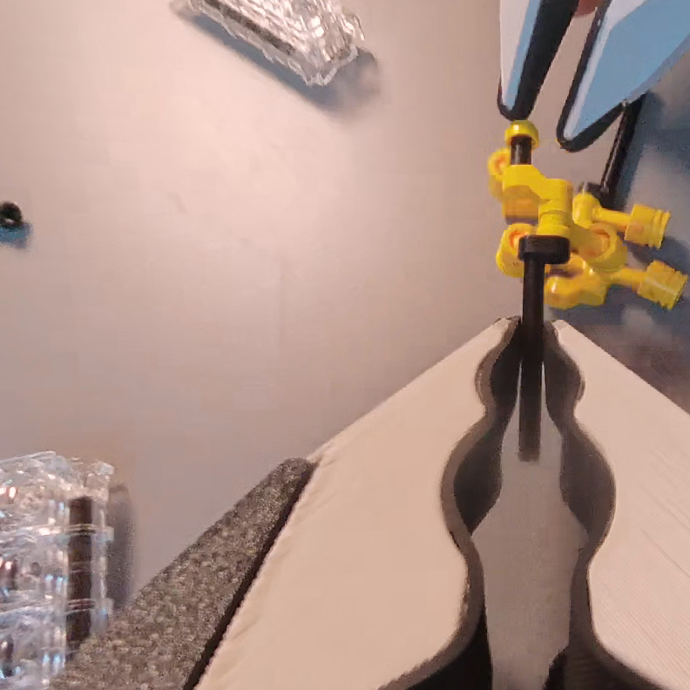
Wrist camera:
How far apart are point column 363, row 430 and the small yellow connector assembly located at column 571, row 237 in real space, point to point?
A) 3.3 cm
B) 7.2 cm
C) 1.6 cm
Answer: B
How far back from point column 363, row 430 is point column 558, row 510 along the optical axis?
A) 4.8 cm
B) 8.5 cm
C) 26.0 cm
D) 14.8 cm
Answer: A
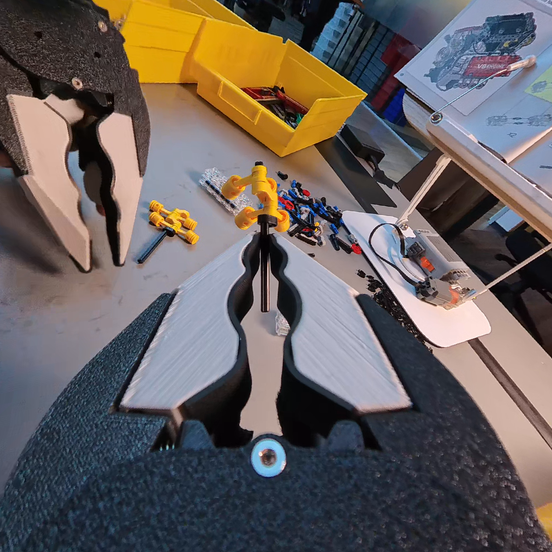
How far apart are the yellow bin located at column 270, row 117 and the yellow piston assembly located at column 259, row 192 in real space, point to point?
A) 18.5 cm
B) 34.7 cm
Answer: B
How far back from the yellow piston assembly located at column 259, row 192 is the bench located at column 10, row 297 along the optical axis?
A) 8.6 cm
B) 5.4 cm
C) 3.4 cm
D) 13.6 cm
Answer: C
